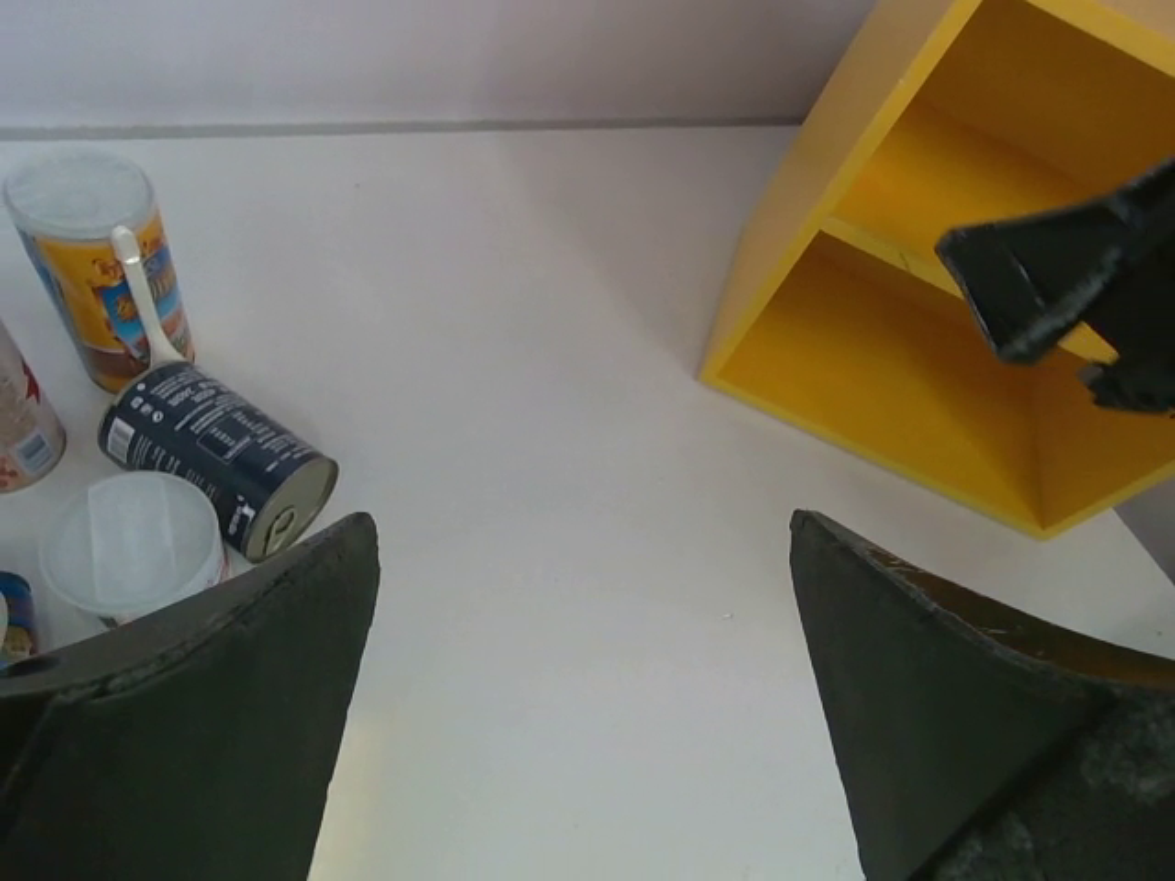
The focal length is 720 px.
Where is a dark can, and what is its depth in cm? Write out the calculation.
Pixel: (177, 423)
Edges: (126, 389), (309, 524)
Apparent size = sqrt((309 - 126)^2 + (524 - 389)^2) = 227 px
Real size: about 12.5 cm
Depth = focal length * real size / apparent size = 720 * 12.5 / 227 = 39.6 cm
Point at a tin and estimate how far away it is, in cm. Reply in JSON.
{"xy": [67, 197], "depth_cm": 36.0}
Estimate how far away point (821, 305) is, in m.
0.706
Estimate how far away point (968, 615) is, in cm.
9.0
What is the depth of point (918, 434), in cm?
64.6
